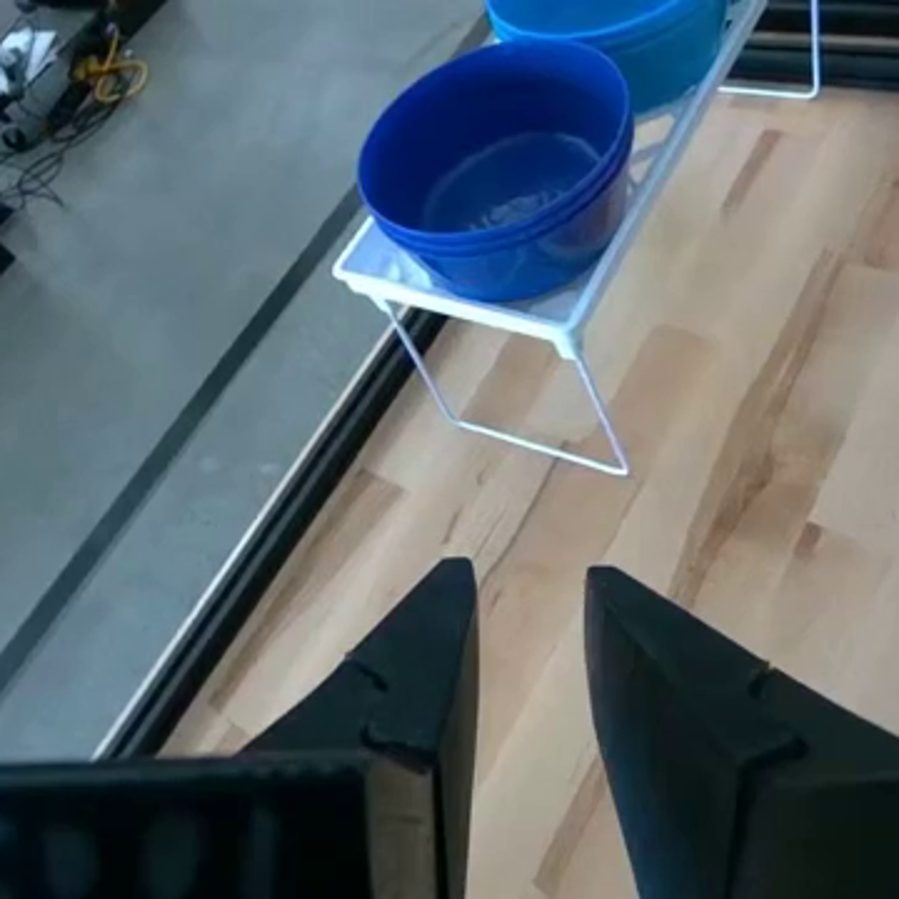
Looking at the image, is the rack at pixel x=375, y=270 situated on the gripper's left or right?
left

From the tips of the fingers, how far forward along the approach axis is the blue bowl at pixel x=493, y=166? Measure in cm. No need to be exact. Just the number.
32

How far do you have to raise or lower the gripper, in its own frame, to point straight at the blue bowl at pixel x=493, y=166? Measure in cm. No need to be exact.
up: 5

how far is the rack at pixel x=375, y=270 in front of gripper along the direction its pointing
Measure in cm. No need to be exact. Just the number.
30

